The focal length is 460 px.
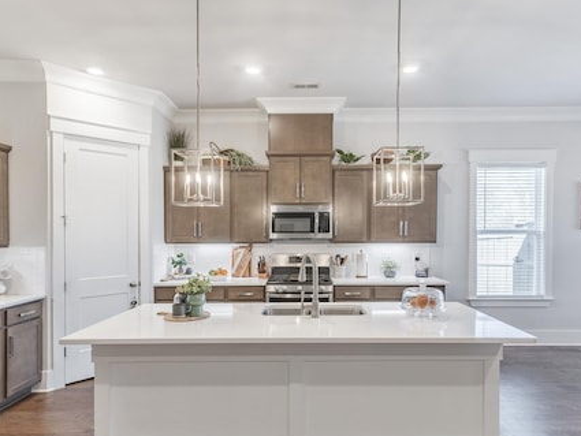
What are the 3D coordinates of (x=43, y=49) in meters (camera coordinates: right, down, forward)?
(-2.06, -1.39, 3.99)

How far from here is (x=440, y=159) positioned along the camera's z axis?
5743 millimetres

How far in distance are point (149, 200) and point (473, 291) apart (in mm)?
4024

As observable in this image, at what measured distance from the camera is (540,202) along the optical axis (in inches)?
223

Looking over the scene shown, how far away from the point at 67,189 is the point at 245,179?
193cm

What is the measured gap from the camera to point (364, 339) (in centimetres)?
232

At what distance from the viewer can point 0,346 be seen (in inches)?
143

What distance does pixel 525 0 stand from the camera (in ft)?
10.2

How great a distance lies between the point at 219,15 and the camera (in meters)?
3.38

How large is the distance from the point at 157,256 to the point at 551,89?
473 centimetres

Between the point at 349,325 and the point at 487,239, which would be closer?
the point at 349,325

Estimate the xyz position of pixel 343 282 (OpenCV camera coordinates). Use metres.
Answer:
(0.61, 0.73, 5.09)

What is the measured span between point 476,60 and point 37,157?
4050mm

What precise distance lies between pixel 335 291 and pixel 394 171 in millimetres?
2334

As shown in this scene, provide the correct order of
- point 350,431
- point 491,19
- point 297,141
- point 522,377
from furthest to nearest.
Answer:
point 297,141 → point 522,377 → point 491,19 → point 350,431

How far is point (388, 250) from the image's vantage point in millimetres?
5694

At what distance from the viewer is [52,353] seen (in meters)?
4.19

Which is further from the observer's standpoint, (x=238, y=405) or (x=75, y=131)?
(x=75, y=131)

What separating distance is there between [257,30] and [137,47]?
1.08 m

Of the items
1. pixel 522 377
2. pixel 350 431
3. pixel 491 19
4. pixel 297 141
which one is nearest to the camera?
pixel 350 431

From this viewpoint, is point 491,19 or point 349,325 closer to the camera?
point 349,325

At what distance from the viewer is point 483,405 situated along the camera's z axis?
255cm

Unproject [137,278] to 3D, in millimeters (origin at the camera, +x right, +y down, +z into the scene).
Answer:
(-1598, 639, 4821)
